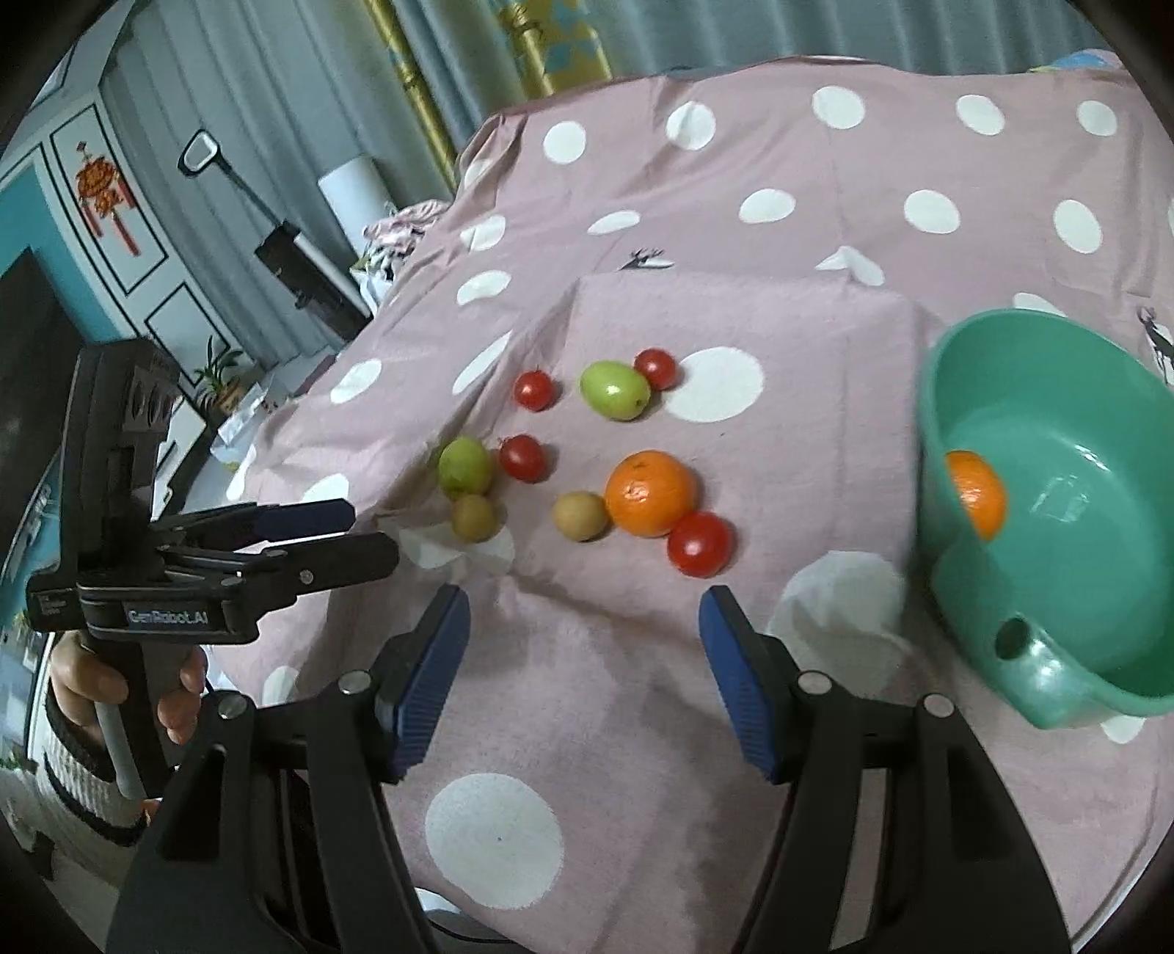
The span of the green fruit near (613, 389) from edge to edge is 45 mm.
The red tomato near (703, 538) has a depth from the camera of 190 mm.
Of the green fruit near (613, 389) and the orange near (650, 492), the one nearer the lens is the orange.
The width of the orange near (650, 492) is 41 mm.
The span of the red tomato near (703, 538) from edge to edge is 30 mm.
